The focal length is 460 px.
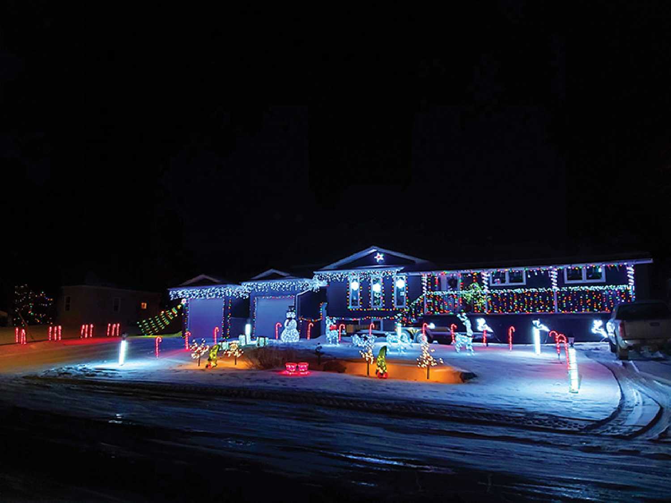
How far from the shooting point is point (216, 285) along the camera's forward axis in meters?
29.0

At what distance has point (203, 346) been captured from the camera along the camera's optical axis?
1792 centimetres

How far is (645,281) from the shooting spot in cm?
2183

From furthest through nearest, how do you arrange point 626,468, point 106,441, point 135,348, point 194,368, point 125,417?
point 135,348 → point 194,368 → point 125,417 → point 106,441 → point 626,468

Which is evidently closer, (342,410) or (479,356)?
(342,410)

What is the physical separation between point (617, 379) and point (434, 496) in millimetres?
8765

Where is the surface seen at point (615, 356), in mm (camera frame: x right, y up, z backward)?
(9500, -3563, -15539)

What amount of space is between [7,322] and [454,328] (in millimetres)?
32531

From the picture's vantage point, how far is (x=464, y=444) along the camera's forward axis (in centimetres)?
589

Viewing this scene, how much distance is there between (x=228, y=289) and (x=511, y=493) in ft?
85.2

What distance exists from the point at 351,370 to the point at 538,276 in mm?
13796

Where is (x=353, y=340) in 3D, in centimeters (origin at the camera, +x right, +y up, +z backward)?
(84, -414, -2130)

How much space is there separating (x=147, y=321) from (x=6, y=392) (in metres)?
25.4

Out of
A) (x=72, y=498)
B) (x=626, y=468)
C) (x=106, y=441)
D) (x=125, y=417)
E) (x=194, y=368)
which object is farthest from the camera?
(x=194, y=368)

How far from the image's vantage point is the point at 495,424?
6980 millimetres

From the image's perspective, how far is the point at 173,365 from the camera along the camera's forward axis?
1515 cm

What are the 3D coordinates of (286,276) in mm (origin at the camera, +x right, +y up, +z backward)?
(-2834, -1437, -26766)

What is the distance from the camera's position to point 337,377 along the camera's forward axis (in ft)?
38.4

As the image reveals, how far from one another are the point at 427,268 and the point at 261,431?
19969 millimetres

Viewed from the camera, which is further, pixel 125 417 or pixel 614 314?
pixel 614 314

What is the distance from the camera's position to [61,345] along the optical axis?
25203 mm

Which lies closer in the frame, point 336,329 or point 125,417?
point 125,417

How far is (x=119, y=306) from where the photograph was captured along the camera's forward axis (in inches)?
1551
